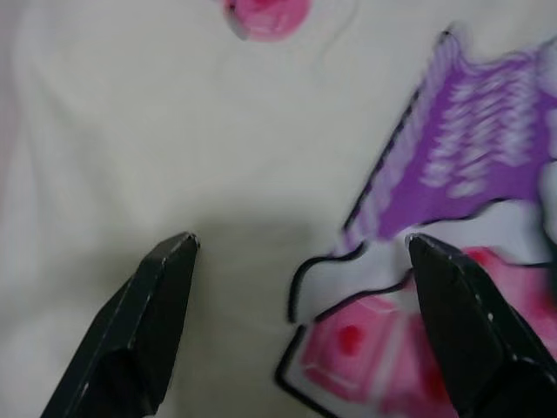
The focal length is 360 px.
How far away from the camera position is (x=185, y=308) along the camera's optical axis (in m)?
0.099

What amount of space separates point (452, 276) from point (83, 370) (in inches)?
3.16

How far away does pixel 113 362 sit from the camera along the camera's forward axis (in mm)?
66

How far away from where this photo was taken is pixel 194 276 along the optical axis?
116mm

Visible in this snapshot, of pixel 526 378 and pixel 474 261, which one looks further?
pixel 474 261

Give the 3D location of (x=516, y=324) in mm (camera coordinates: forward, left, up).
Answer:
(70, -47, -23)

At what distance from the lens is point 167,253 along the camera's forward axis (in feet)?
0.289

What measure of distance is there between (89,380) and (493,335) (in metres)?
0.075

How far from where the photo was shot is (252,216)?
125mm

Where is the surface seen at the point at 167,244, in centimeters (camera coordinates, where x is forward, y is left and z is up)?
(9.7, 3.1, -1.0)

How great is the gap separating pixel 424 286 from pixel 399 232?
0.032 meters

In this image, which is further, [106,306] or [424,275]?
[424,275]

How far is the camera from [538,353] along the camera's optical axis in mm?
65

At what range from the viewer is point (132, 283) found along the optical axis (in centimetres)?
7.8

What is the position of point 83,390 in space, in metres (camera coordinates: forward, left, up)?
(0.061, 0.034, -0.032)

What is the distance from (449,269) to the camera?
0.086m

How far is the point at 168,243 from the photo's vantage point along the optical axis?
9.8 cm
